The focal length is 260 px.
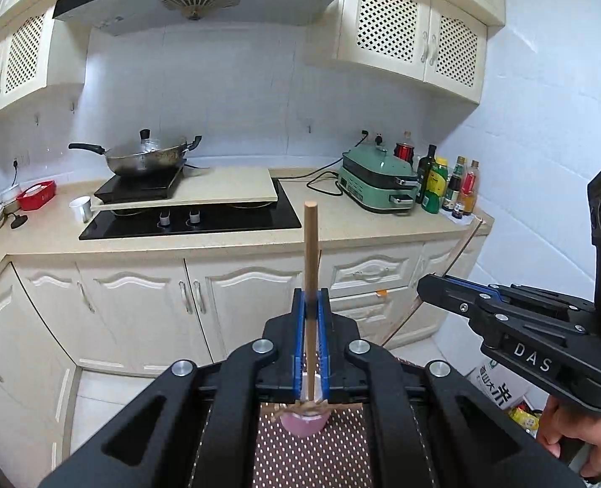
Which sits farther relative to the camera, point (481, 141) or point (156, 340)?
point (481, 141)

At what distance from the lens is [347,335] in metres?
0.087

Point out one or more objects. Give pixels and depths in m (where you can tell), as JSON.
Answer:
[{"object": "pink cup", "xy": [303, 424], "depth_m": 0.310}, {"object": "dotted tablecloth", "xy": [309, 472]}, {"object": "round light-wood chopstick", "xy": [310, 250], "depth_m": 0.118}, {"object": "counter", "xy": [343, 220], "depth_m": 0.859}, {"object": "thinner chopstick", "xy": [462, 246]}, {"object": "black hob", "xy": [234, 223], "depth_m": 0.776}]

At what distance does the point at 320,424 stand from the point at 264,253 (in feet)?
1.600

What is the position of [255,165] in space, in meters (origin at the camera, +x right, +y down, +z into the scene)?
(-0.212, -0.359, 1.149)

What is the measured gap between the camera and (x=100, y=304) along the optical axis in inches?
27.16

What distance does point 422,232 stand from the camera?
83.8 cm

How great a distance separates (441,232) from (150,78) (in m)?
1.355

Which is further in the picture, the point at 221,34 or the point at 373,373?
the point at 221,34

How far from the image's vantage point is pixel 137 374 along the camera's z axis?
948 mm

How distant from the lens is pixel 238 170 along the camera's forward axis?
3.231 feet

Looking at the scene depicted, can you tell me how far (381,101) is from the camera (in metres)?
1.092

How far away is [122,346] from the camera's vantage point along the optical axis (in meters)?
0.823

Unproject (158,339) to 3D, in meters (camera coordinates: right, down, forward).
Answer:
(-0.542, 0.370, 0.837)

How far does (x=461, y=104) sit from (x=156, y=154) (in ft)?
4.469

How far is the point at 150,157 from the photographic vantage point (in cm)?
68.6

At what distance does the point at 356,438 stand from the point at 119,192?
89.2 cm
